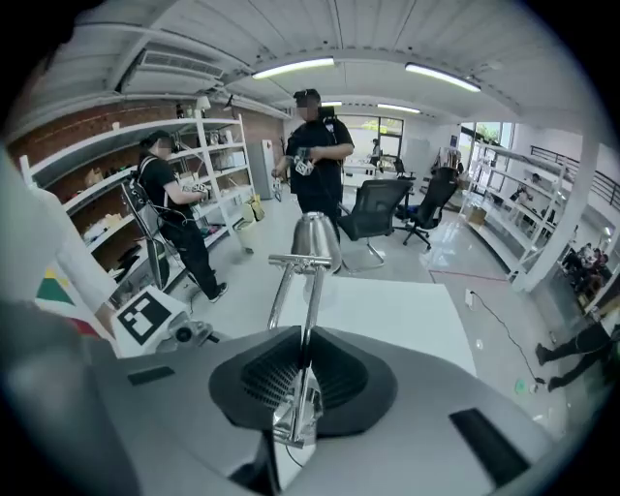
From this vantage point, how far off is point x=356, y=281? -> That's 52 centimeters.
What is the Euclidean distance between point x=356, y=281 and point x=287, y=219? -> Close to 233 centimeters.
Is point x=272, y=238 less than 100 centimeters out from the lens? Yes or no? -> no
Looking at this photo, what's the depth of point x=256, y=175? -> 314 centimeters.
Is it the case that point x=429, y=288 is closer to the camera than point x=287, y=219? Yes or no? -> yes
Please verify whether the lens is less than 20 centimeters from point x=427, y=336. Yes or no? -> no
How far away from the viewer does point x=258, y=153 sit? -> Looks like 282 centimeters.
